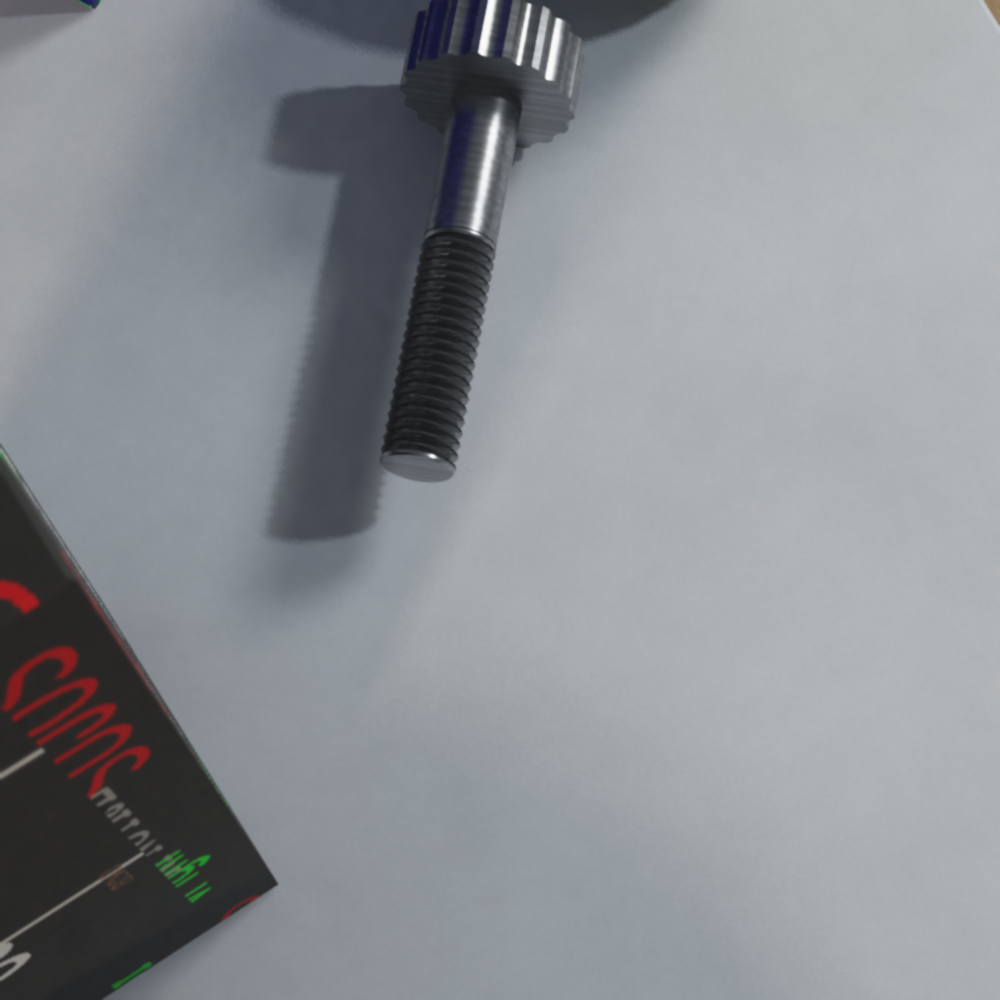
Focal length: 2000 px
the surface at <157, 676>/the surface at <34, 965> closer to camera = the surface at <34, 965>
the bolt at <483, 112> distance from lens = 42cm
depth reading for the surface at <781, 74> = 46cm
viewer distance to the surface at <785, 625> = 41cm
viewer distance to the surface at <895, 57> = 46cm
